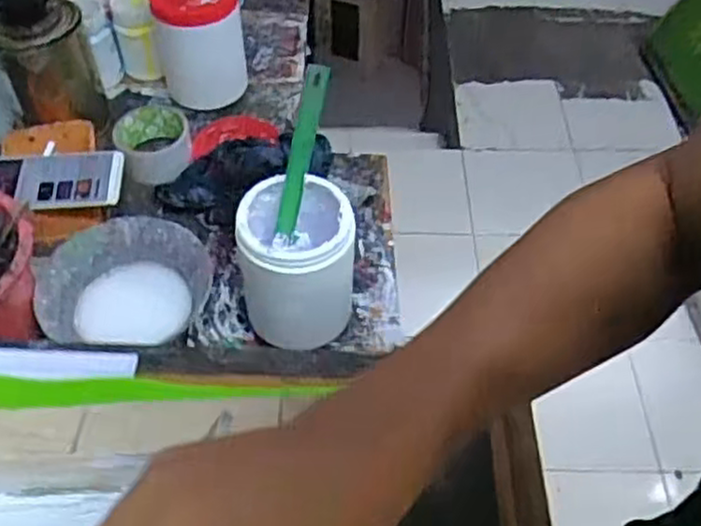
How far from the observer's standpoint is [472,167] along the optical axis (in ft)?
6.57

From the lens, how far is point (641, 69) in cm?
210.5

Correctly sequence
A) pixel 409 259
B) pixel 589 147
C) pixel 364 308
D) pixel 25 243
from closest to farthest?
1. pixel 25 243
2. pixel 364 308
3. pixel 409 259
4. pixel 589 147

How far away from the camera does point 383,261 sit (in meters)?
0.77

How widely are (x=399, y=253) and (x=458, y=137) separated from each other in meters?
0.44

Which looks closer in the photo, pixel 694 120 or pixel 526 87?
pixel 694 120

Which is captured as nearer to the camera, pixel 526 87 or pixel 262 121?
pixel 262 121

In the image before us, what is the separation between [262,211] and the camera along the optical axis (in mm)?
664

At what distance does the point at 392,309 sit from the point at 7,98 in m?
0.50

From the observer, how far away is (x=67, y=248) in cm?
69.9

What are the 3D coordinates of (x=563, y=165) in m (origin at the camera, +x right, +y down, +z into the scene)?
(0.586, -0.269, 2.060)

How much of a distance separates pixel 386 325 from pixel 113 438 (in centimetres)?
37.5

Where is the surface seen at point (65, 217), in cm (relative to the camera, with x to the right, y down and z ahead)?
(-29.8, -4.7, 76.6)

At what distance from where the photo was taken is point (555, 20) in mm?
2181

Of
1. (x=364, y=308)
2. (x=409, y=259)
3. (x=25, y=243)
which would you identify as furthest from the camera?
(x=409, y=259)

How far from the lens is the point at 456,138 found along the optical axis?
2.09 metres

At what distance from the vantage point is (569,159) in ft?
6.77

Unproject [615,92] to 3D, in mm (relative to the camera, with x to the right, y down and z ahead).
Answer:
(745, -481, 2117)

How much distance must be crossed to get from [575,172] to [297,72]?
1.31m

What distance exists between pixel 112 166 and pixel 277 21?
15.47 inches

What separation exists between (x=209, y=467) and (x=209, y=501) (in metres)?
0.02

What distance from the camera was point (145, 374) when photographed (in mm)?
511
